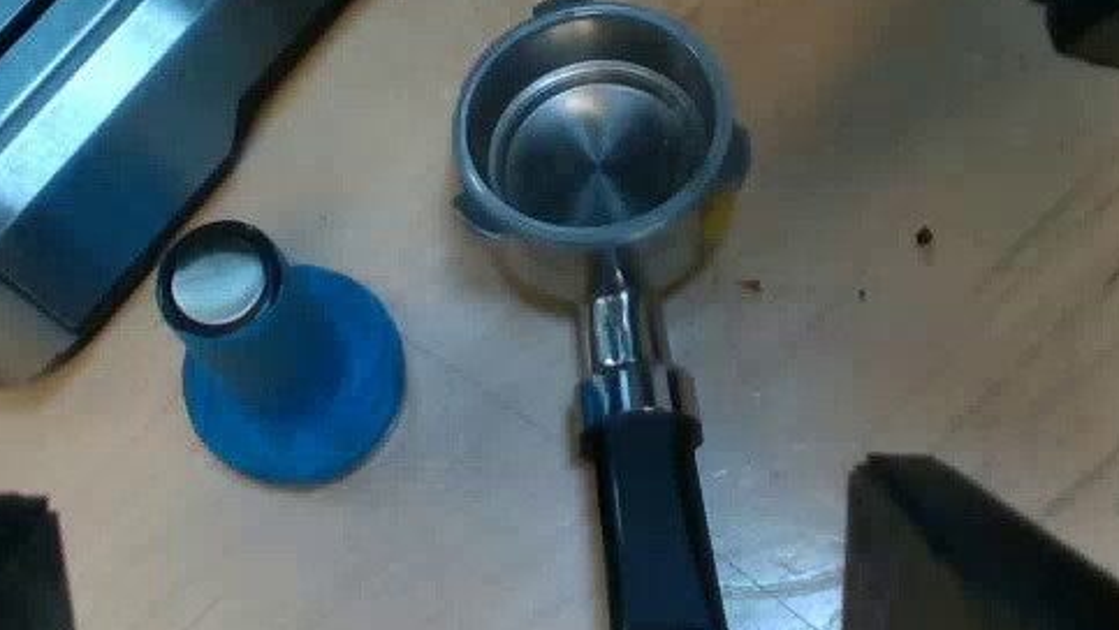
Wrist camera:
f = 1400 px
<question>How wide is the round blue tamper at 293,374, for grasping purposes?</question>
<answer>4.8 centimeters</answer>
